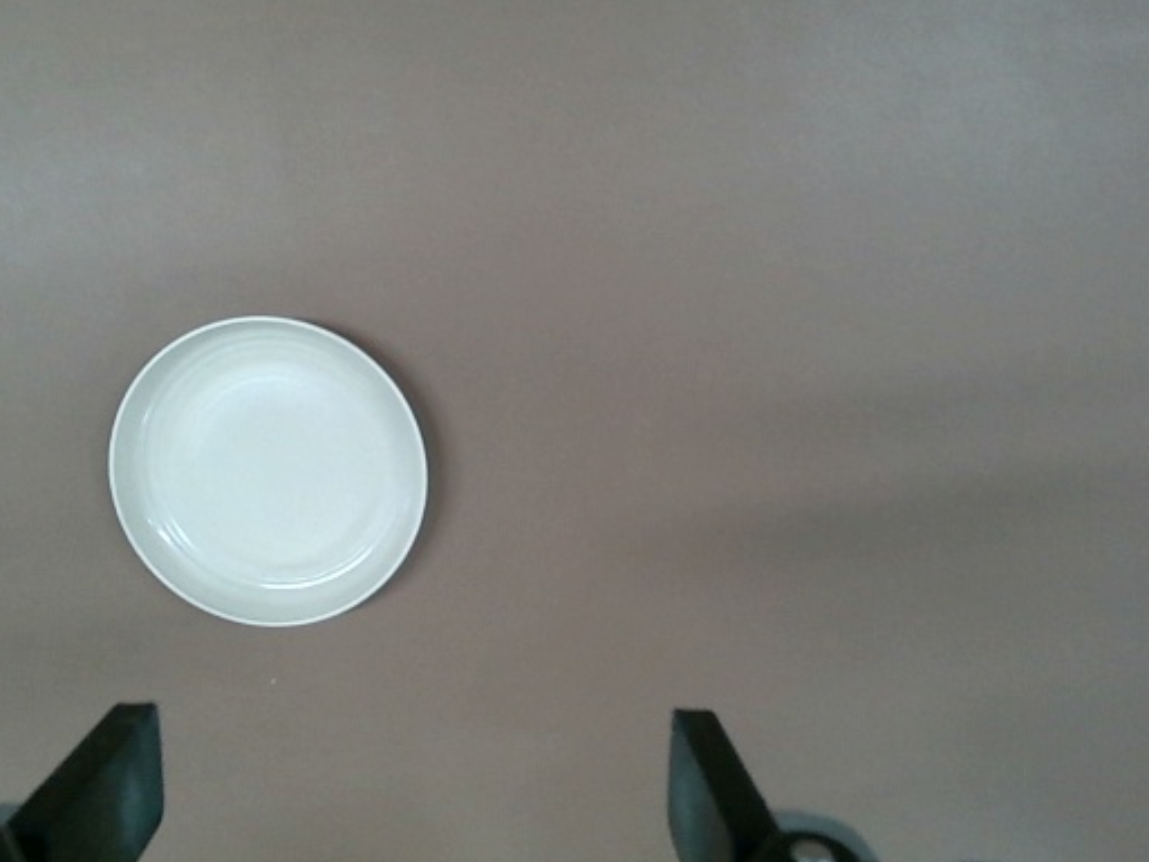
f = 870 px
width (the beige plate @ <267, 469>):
20.0 centimeters.
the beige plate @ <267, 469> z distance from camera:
55.4 centimeters.
